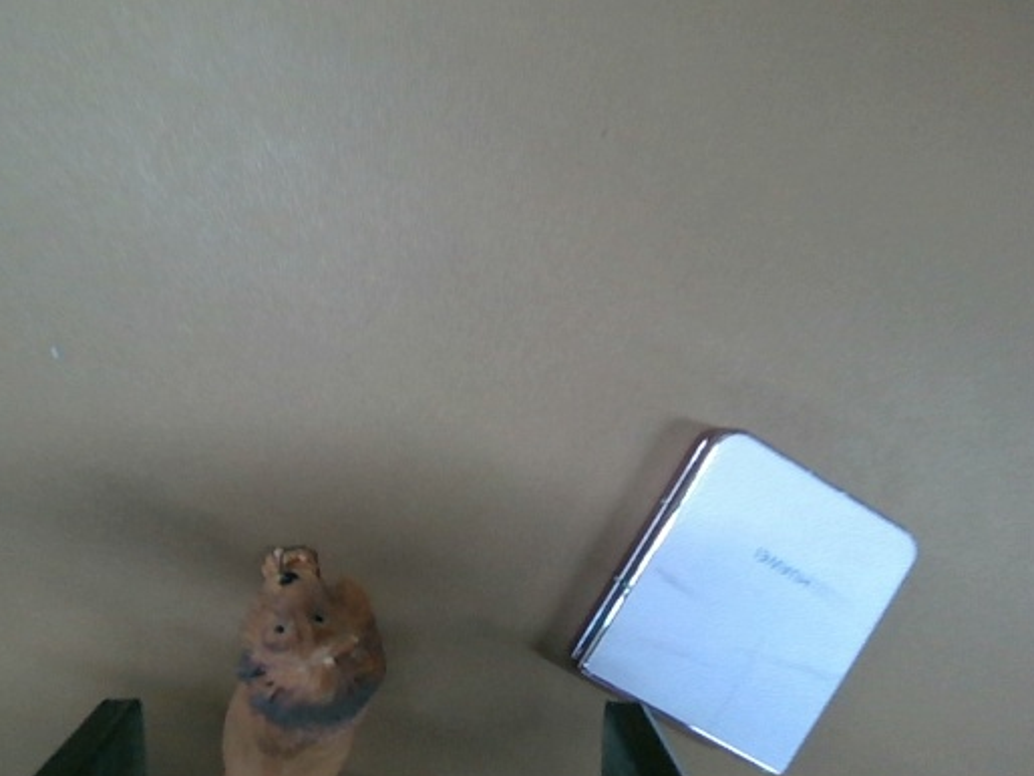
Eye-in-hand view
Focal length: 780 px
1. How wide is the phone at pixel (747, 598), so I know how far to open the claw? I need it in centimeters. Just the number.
7.7
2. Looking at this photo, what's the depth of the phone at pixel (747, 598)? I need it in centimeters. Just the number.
23.1
